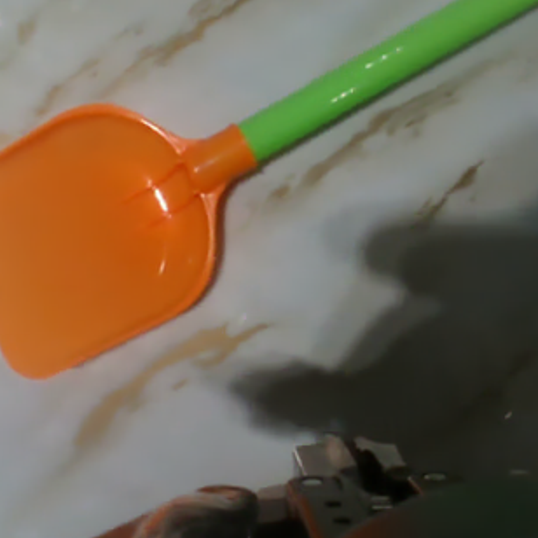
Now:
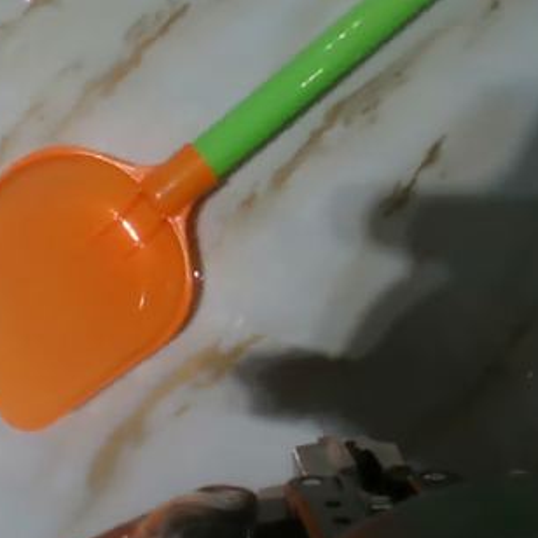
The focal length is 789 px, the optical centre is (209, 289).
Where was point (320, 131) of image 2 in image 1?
[363, 136]
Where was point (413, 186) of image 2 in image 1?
[442, 204]
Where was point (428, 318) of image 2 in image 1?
[435, 336]
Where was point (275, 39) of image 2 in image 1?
[334, 38]
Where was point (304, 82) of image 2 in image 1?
[357, 85]
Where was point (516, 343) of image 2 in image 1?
[514, 374]
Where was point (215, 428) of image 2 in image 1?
[210, 407]
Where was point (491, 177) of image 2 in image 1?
[519, 209]
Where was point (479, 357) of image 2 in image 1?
[477, 381]
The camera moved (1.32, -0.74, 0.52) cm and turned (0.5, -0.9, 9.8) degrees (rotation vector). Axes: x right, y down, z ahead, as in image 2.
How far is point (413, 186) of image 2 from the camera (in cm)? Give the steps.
Same point in image 1: (442, 204)
Lens distortion: small
With the camera's turn undone = (442, 204) rotated by (-0.5, 0.9, -9.8) degrees = (438, 171)
Parallax in x = 438 - 413 = 25 px
Pixels from centre = 438 - 209 = 229 px
Depth = (focal length * move right - pixels from centre * move ahead) / parallax = (789 * 1.32 - 229 * 0.52) / 25 = (1041.48 - 119.08) / 25 = 922.4 / 25 = 36.9 cm
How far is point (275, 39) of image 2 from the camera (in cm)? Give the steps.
Same point in image 1: (334, 38)
Lens distortion: small
With the camera's turn undone = (334, 38) rotated by (-0.5, 0.9, -9.8) degrees = (302, 26)
Parallax in x = 302 - 275 = 27 px
Pixels from centre = 302 - 209 = 93 px
Depth = (focal length * move right - pixels from centre * move ahead) / parallax = (789 * 1.32 - 93 * 0.52) / 27 = (1041.48 - 48.36) / 27 = 993.12 / 27 = 36.8 cm
